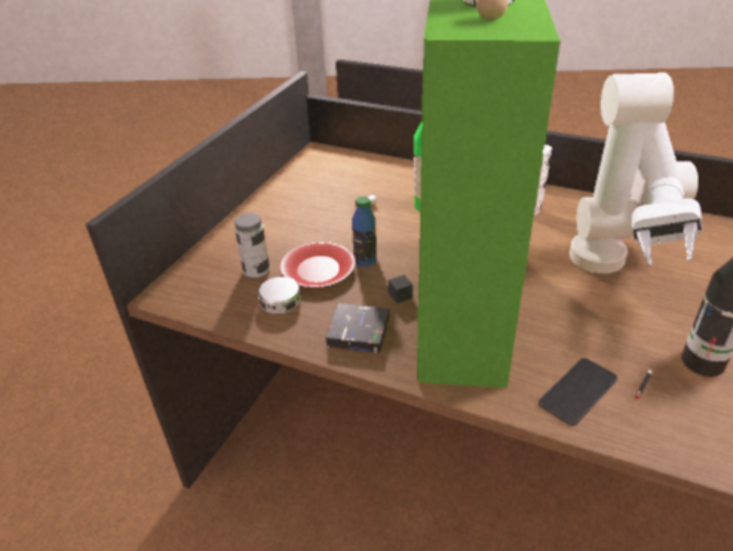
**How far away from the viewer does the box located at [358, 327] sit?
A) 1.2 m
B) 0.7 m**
A) 1.2 m

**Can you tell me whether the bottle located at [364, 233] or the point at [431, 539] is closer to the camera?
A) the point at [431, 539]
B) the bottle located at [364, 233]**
B) the bottle located at [364, 233]

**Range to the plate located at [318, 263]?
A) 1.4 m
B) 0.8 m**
A) 1.4 m

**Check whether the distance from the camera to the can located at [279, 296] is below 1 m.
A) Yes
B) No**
B) No

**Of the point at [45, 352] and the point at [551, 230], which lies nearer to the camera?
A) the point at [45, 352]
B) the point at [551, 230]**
B) the point at [551, 230]

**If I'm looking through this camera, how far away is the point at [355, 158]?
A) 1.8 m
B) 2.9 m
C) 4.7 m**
A) 1.8 m

